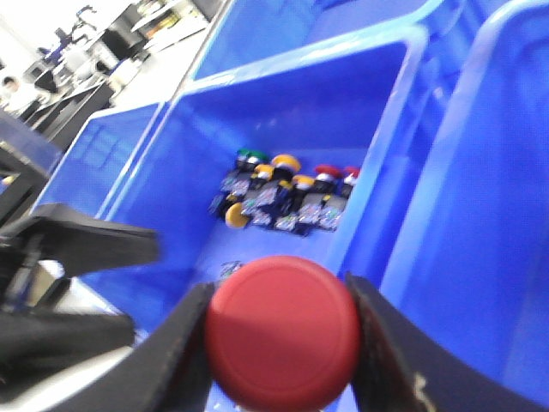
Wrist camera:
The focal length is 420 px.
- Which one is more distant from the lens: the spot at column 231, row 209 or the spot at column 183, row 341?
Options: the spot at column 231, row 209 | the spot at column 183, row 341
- the spot at column 231, row 209
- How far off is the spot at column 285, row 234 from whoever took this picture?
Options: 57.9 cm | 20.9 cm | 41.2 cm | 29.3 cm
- 57.9 cm
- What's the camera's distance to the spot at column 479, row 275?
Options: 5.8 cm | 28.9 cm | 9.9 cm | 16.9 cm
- 28.9 cm
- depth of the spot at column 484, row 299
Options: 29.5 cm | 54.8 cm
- 29.5 cm
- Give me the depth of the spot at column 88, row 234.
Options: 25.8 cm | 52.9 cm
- 25.8 cm
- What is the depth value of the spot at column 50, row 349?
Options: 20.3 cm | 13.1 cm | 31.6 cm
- 20.3 cm
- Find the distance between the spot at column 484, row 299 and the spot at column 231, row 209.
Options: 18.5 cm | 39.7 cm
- 39.7 cm
